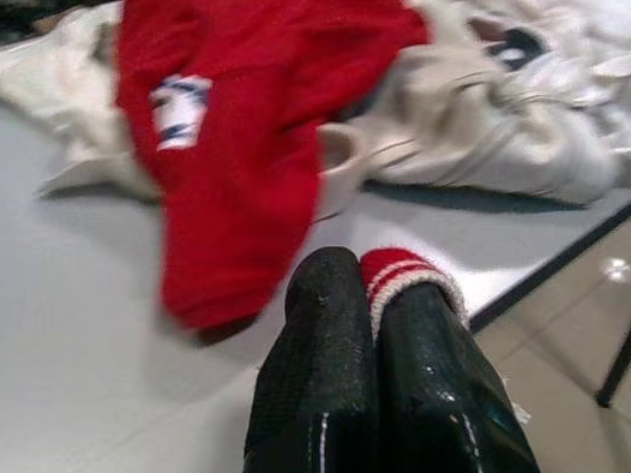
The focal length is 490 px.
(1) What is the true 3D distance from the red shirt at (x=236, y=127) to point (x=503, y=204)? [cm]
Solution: 15.5 centimeters
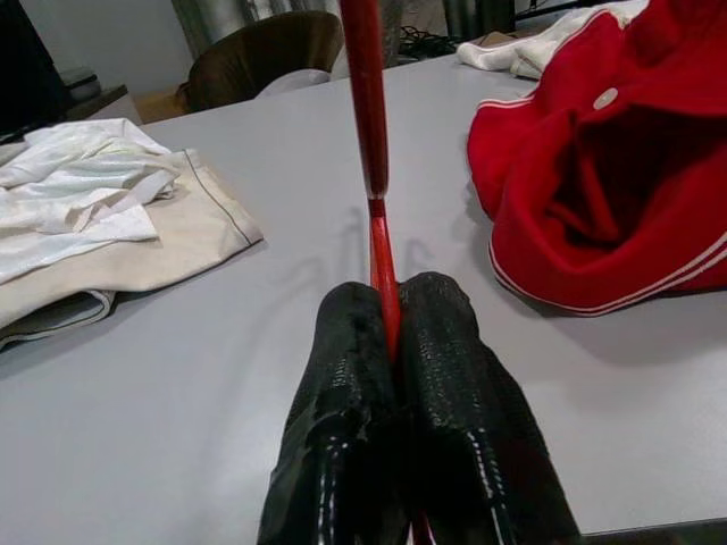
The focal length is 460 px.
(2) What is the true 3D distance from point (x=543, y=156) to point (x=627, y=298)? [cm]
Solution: 7.4 centimeters
